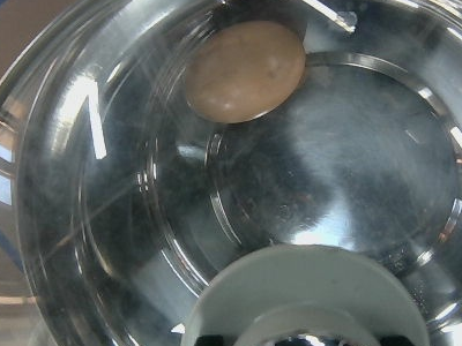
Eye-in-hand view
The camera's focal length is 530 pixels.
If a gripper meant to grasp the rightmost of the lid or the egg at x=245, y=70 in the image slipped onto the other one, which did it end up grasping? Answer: The egg.
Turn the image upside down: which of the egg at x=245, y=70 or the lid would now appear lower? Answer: The egg.
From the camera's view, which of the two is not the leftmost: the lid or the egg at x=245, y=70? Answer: The lid.
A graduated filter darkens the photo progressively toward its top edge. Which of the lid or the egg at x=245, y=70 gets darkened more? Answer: The egg.
